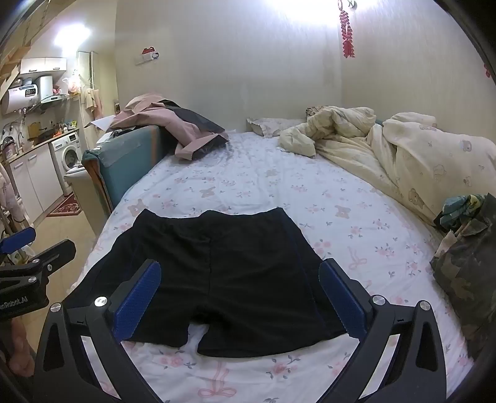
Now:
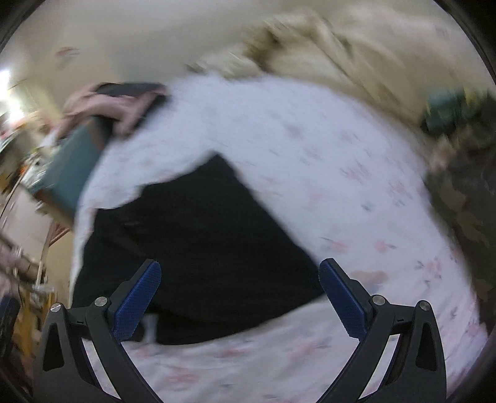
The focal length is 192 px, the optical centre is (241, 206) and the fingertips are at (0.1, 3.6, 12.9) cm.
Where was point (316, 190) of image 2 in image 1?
[354, 257]
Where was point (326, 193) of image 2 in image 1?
[362, 260]
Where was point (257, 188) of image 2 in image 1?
[311, 245]
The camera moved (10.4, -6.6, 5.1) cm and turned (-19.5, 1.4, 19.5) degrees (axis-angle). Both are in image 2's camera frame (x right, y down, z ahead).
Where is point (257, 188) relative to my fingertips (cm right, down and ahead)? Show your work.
In image 1: (311, 245)
Lens distortion: too large to triangulate
Depth ≈ 31.9 cm
Right of the camera = (x − centre x) × depth ÷ focal length = (257 − 241) × 31.9 ÷ 192 = 2.7 cm
Down from the camera = (y − centre y) × depth ÷ focal length = (188 − 206) × 31.9 ÷ 192 = -3.0 cm
From the fingertips = (right, down, depth) − fingertips = (2.7, -3.0, 31.9) − (0.1, 3.6, 12.9) = (2.6, -6.6, 19.0) cm
If I closed now, would that point be between the fingertips? no
